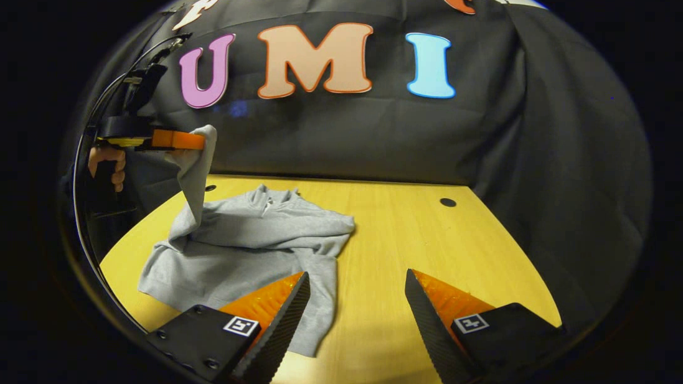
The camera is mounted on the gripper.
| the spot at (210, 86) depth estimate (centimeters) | 51.1 |
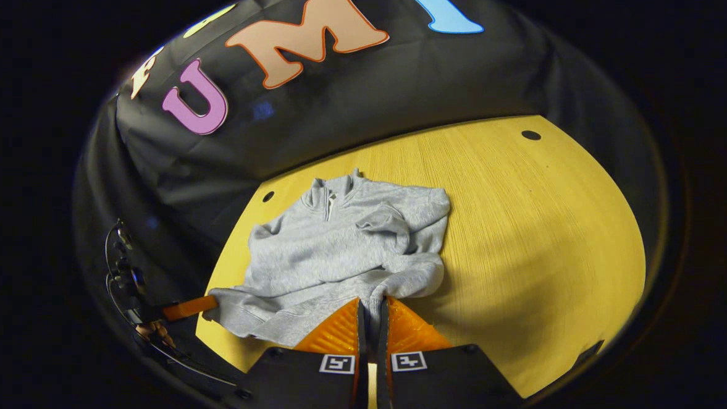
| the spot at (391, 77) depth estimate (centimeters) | 38.6 |
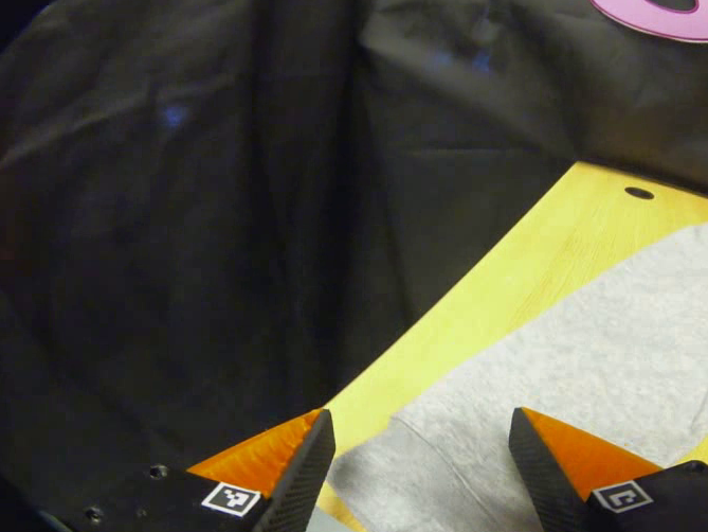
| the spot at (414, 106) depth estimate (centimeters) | 59.4 |
